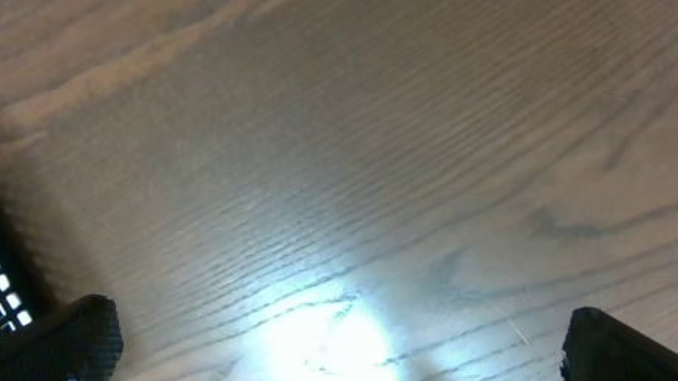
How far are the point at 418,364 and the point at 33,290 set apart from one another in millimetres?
247

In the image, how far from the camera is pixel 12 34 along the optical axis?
270 millimetres

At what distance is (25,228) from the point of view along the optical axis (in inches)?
11.59

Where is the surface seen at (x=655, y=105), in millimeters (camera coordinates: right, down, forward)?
(190, -51, 282)

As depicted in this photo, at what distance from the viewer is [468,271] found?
11.92 inches

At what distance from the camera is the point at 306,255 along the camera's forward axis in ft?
0.98

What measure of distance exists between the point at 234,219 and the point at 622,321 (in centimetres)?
25.7

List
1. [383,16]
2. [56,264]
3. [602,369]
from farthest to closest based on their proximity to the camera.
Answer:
[56,264]
[383,16]
[602,369]

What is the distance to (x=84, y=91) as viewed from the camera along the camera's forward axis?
0.28m

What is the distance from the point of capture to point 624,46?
0.27 metres

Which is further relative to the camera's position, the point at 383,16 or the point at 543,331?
the point at 543,331

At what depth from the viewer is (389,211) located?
29.4 cm

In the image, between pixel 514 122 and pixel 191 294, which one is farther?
pixel 191 294

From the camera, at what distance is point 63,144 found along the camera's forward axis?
284 mm

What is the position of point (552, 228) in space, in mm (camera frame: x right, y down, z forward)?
(133, 24, 297)

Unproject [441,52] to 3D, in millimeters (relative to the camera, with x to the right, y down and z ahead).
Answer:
(60, -81, 274)

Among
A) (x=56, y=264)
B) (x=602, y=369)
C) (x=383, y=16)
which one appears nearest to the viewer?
(x=602, y=369)

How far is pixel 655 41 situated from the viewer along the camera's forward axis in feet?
0.90

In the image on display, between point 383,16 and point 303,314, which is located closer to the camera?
point 383,16

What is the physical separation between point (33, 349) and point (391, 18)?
24.4cm

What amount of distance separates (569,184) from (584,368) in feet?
0.74

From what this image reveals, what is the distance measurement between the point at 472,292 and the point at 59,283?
26.1 cm

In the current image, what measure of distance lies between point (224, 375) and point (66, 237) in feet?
0.43
